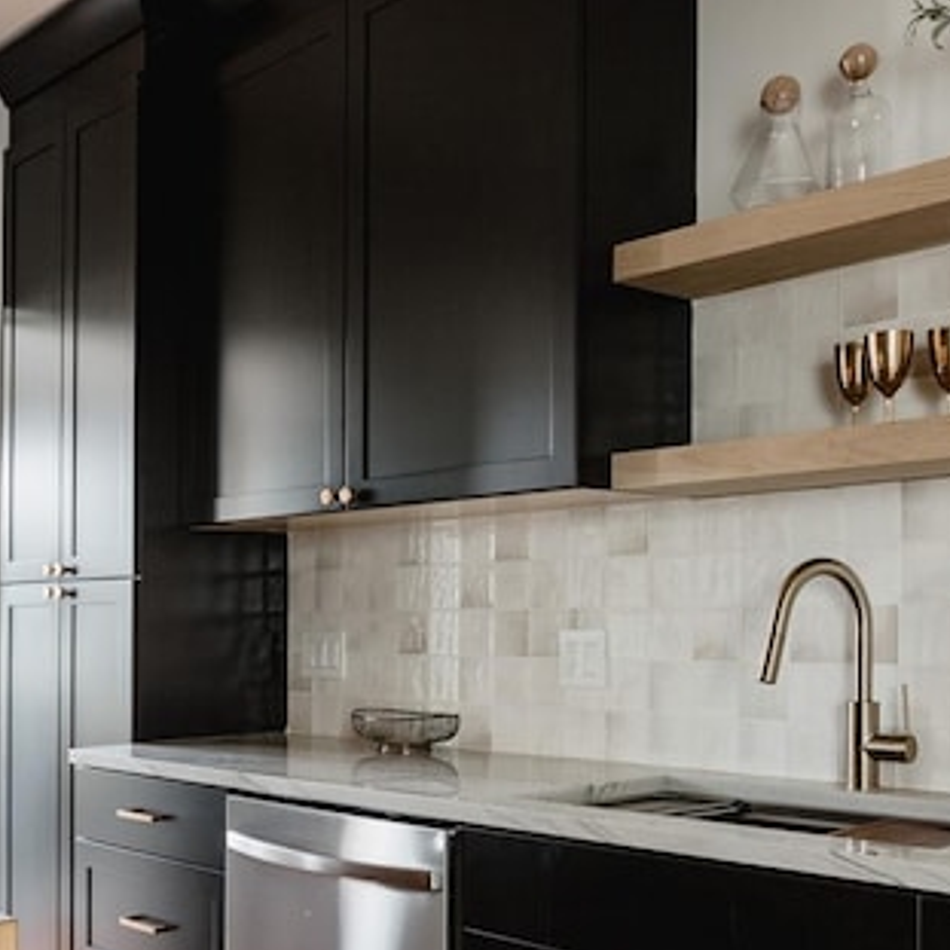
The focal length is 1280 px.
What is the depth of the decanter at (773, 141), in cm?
227.5
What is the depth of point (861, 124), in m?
2.193
